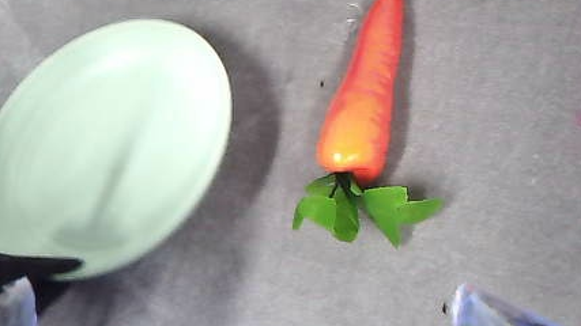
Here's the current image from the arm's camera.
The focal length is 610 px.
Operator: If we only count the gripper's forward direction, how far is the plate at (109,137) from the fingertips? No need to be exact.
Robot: 12 inches
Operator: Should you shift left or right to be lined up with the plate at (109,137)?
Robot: left
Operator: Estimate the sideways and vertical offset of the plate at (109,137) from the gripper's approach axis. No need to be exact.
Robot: left 4 inches; down 2 inches
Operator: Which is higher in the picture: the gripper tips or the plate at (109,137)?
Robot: the plate at (109,137)
